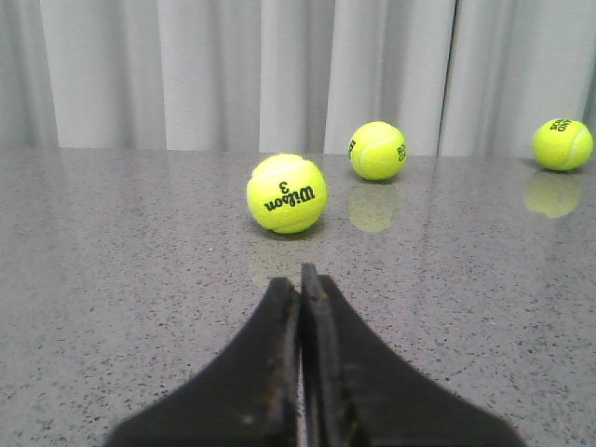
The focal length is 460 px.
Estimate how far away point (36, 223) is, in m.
0.42
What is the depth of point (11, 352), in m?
0.25
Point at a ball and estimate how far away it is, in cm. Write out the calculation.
Pixel: (286, 188)
Edge pixels: (247, 193), (326, 193)
Size in pixels = 326 − 247 = 79 px
Actual size ≈ 6.6 cm
Depth = focal length × actual size / size in pixels = 460 × 6.6 / 79 = 38.4 cm
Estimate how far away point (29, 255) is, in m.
0.36
